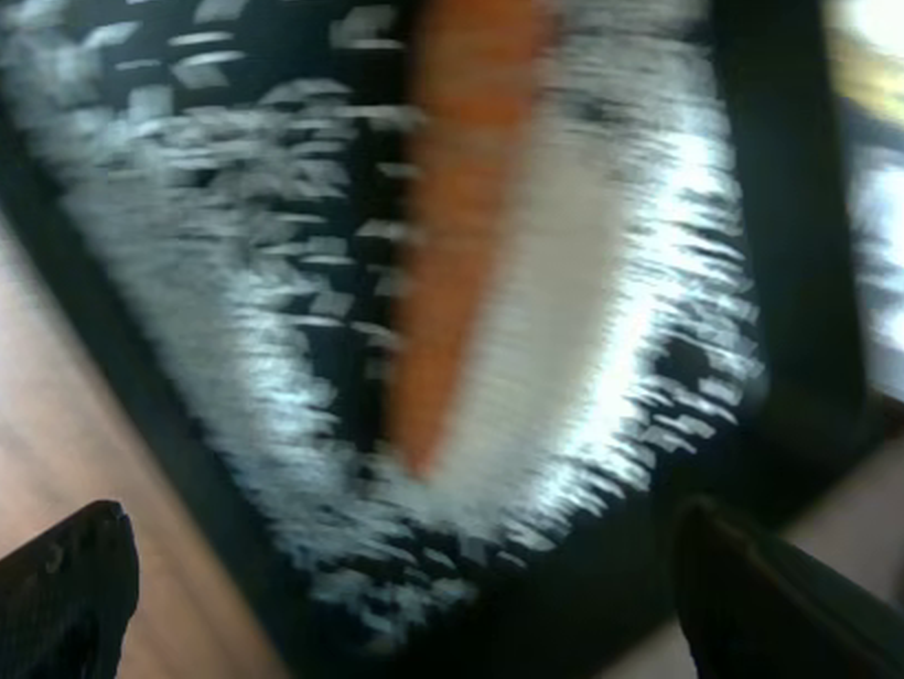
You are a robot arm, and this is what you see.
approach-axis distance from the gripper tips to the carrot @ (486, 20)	9 cm
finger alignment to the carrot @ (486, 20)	right by 2 cm, then up by 6 cm
